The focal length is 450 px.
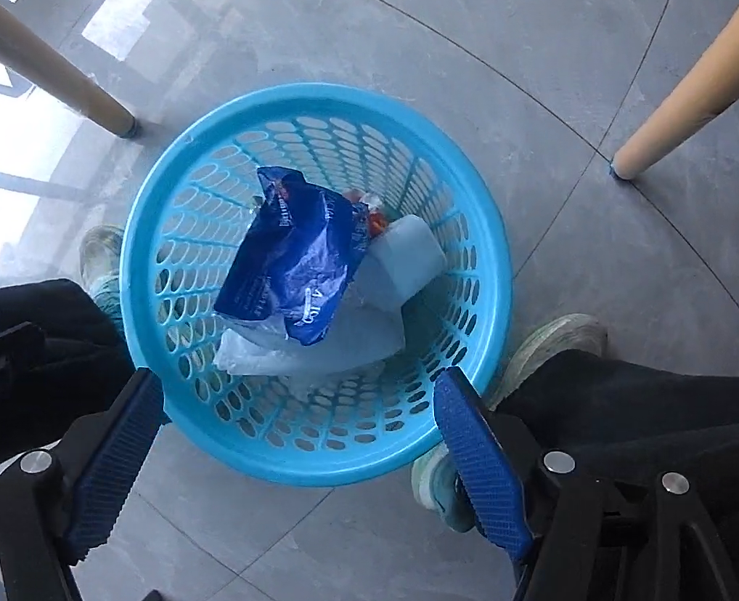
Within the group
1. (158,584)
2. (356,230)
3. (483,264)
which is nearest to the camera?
(483,264)

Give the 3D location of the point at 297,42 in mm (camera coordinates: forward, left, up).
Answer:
(506, 84, 334)

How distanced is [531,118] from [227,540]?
0.71 m

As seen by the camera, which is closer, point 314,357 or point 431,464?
point 314,357

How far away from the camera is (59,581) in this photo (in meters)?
0.04

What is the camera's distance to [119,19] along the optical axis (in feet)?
1.69

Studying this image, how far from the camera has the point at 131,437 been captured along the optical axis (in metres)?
0.09

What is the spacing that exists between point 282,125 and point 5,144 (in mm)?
626

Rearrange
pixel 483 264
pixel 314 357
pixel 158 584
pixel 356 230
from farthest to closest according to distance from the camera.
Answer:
pixel 158 584
pixel 314 357
pixel 356 230
pixel 483 264

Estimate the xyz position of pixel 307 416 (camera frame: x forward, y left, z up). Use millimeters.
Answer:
(371, 51, -99)

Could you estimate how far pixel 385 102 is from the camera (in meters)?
0.26

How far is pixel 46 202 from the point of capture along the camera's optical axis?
54.8 cm

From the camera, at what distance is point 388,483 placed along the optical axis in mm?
547

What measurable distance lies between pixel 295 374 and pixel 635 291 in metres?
0.44

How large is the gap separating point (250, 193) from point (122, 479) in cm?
34.2

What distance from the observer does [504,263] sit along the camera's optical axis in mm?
268

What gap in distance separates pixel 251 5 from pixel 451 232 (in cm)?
44.6

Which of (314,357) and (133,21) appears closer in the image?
(314,357)

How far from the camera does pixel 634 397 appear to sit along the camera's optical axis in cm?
25.6

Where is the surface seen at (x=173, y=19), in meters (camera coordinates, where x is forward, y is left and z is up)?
(0.512, 0.273, 0.408)

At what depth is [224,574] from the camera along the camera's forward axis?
57.8 cm

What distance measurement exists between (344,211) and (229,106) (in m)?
0.11
